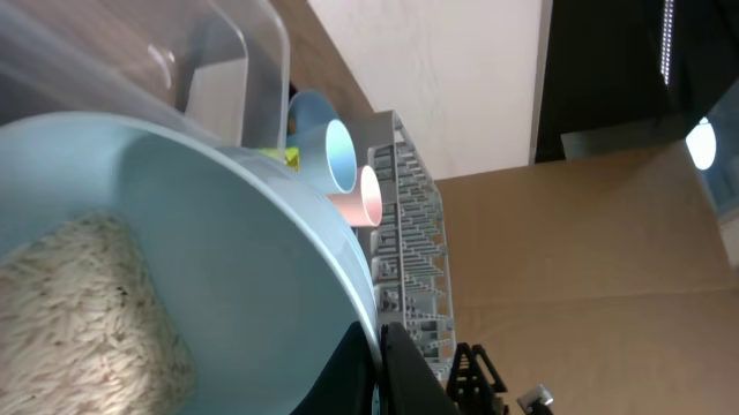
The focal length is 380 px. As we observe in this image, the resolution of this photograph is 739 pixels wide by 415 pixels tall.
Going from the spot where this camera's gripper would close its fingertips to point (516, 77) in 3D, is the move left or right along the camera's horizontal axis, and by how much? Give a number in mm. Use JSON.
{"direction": "right", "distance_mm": 296}

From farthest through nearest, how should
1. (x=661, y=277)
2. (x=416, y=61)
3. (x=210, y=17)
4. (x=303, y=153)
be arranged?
(x=661, y=277) > (x=416, y=61) > (x=303, y=153) > (x=210, y=17)

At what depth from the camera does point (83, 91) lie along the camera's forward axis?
0.154 meters

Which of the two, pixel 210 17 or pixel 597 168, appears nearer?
pixel 210 17

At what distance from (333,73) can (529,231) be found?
28.98 inches

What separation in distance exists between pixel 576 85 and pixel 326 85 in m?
0.594

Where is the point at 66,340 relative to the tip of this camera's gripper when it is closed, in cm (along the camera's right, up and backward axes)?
(-10.5, -1.2, -3.3)

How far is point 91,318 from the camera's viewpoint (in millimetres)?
131

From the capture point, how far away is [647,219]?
0.990 m

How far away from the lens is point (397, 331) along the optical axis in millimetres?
86

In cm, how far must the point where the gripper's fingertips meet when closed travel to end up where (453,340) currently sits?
91.5

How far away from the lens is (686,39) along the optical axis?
2.537 ft

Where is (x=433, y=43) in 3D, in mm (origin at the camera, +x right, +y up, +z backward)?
(108, 294, -664)

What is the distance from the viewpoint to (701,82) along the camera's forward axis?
0.891m

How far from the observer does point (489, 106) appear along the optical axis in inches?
33.40

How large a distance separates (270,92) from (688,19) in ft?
2.873

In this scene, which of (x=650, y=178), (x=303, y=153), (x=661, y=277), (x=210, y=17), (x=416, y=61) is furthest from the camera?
(x=650, y=178)

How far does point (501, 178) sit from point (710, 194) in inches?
20.63

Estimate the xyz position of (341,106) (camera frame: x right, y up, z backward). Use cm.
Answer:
(-5.4, 17.7, -65.1)

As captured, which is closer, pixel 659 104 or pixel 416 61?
pixel 416 61

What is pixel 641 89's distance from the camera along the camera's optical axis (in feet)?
2.901

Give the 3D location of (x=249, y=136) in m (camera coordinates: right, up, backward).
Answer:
(-0.087, 0.051, -0.267)

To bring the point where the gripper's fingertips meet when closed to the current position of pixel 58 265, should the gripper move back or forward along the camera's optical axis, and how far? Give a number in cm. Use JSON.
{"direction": "forward", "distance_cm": 3.2}

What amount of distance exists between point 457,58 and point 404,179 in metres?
0.254

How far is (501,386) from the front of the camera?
58.1 cm

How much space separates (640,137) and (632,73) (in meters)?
0.284

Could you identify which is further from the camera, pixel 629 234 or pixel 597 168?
pixel 597 168
